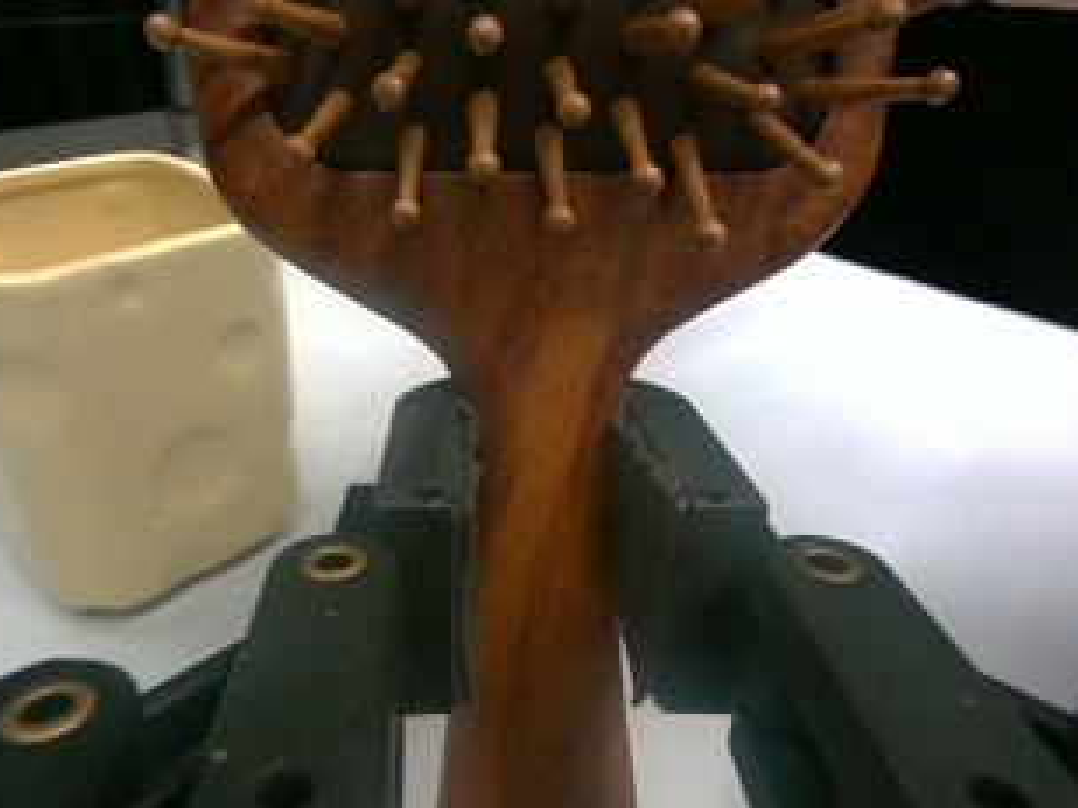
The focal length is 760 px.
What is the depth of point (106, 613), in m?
0.23
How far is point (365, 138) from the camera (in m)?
0.08
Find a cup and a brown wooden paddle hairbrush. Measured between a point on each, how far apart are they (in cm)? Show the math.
Cup: pixel (92, 285), depth ≈ 17.0 cm
Brown wooden paddle hairbrush: pixel (446, 138), depth ≈ 8.0 cm
Offset in the image plane ≈ 8.2 cm
Depth offset = 17.0 − 8.0 = 9.0 cm
Distance = √(offset in the image plane² + depth offset²) = √(8.2² + 9.0²) = 12.2 cm
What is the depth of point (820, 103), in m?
0.08
